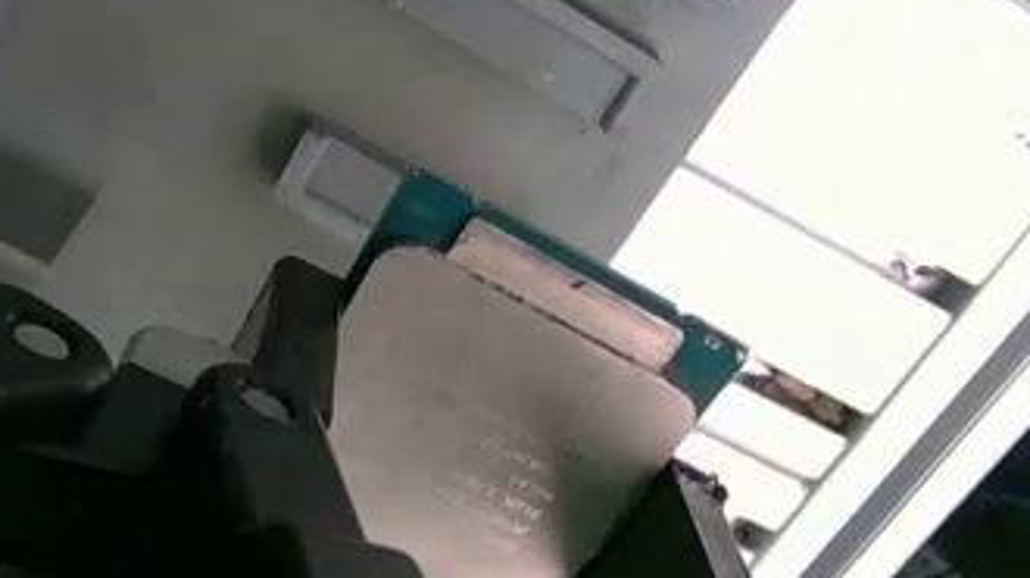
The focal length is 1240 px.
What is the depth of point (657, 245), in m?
0.286
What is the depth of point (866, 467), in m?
0.317
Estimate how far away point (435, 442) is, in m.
0.149
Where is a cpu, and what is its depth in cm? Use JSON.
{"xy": [507, 432], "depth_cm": 14.8}
